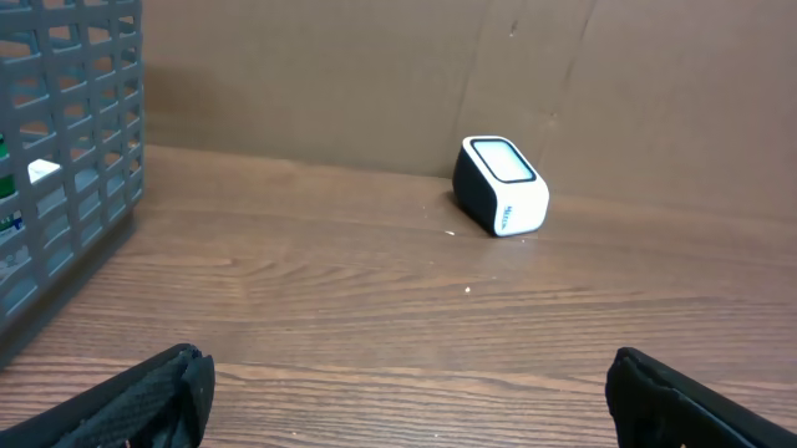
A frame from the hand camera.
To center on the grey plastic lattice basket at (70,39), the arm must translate left.
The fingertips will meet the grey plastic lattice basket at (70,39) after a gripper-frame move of 7.8 inches left, 2.6 inches up and 7.6 inches forward.
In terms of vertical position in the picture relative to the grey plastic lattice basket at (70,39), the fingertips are further down.
